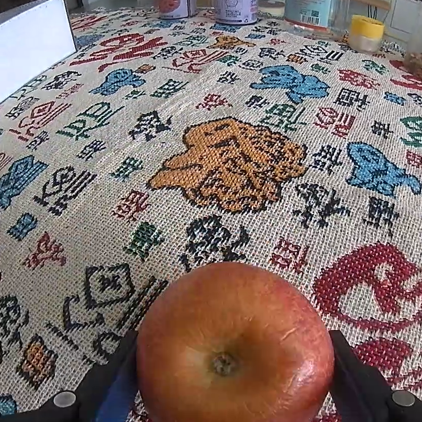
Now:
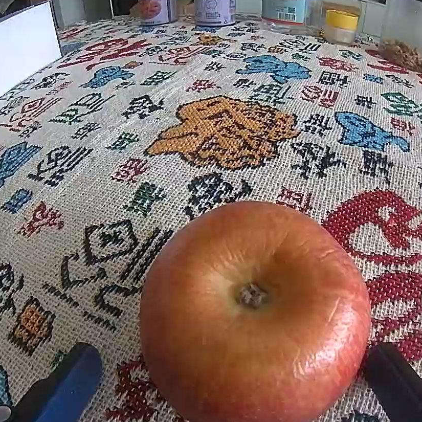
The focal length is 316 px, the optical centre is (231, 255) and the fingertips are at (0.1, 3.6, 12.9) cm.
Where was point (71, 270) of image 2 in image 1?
[72, 312]
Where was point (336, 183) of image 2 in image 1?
[336, 234]
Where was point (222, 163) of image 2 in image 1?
[223, 205]
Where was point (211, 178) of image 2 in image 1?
[210, 221]
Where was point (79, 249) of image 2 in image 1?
[79, 291]
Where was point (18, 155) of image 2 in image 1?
[25, 171]
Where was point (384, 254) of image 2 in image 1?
[371, 319]
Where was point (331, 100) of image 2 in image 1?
[346, 126]
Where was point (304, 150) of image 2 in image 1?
[308, 193]
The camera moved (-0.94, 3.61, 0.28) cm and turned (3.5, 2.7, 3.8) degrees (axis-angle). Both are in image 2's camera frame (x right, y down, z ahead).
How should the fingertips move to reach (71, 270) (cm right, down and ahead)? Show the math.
Match in image 1: (72, 312)
Lens distortion: too large to triangulate
Depth by eye: about 13.6 cm
Right of the camera: about -7.6 cm
Down from the camera: about 0.7 cm
From the fingertips = (right, down, depth) - fingertips = (-7.6, 0.7, 13.6) - (0.1, 3.6, 12.9) = (-7.7, -2.9, 0.7) cm
Between the fingers? no
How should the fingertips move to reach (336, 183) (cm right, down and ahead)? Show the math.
Match in image 1: (336, 234)
Lens distortion: small
Without the rotation = (336, 234) rotated by (-3.5, -2.7, -3.8) degrees = (318, 247)
Shift in y = 247 - 183 = 64 px
Pixels from centre = 247 - 255 = -8 px
Depth = (focal length * move down - pixels from centre * move ahead) / shift = (316 * 3.61 - (-8) * 0.28) / 64 = (1140.76 - (-2.24)) / 64 = 1143 / 64 = 17.9 cm
Right of the camera: about 6.3 cm
Down from the camera: about -4.3 cm
From the fingertips = (right, down, depth) - fingertips = (6.3, -4.3, 17.9) - (0.1, 3.6, 12.9) = (6.2, -7.9, 5.0) cm
Between the fingers? no
